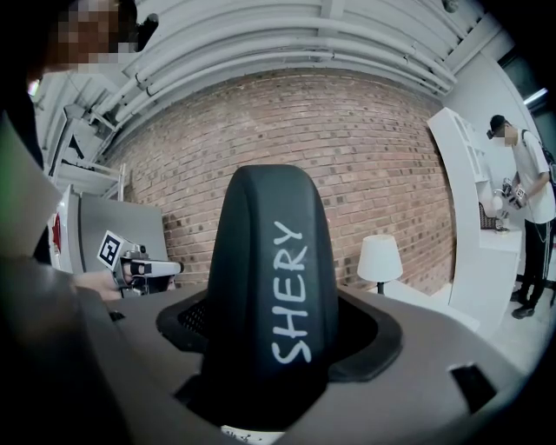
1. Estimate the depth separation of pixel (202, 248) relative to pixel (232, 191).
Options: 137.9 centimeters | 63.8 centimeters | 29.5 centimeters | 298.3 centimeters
63.8 centimeters
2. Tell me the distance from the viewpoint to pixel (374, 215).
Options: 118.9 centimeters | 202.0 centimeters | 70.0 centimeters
70.0 centimeters
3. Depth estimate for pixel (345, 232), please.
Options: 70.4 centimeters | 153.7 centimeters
70.4 centimeters
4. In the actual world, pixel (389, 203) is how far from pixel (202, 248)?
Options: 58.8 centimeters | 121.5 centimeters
121.5 centimeters
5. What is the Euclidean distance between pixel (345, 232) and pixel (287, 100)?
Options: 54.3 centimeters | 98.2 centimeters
98.2 centimeters
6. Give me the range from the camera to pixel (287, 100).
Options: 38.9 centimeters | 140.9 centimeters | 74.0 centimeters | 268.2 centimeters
74.0 centimeters
